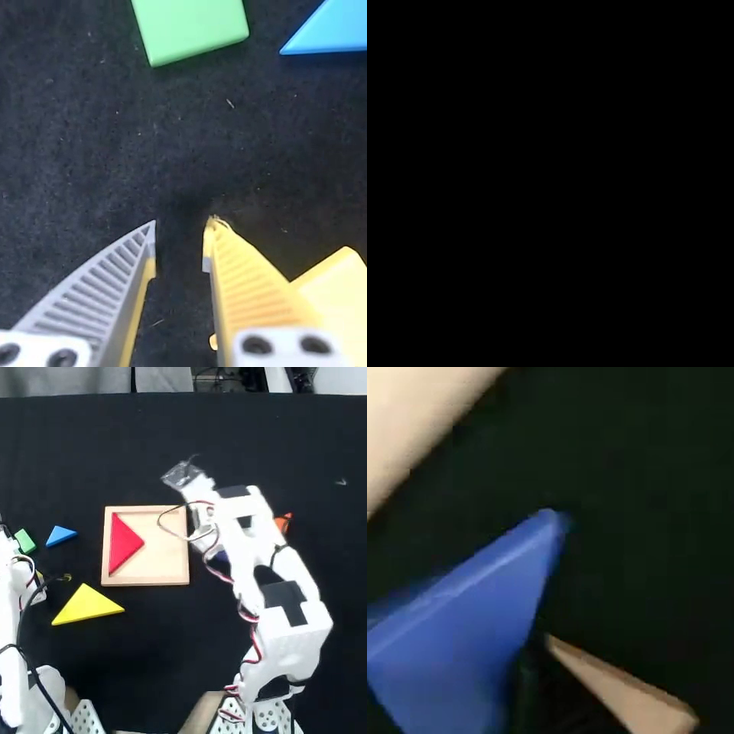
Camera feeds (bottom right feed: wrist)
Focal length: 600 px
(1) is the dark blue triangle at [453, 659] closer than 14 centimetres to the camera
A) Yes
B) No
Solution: A
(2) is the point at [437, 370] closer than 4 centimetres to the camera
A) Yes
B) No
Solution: B
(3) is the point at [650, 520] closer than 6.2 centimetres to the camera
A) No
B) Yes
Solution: A
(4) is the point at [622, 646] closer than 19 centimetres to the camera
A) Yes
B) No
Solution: A
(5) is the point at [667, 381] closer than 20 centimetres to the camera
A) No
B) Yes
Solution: B
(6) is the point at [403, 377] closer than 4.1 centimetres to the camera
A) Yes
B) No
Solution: B
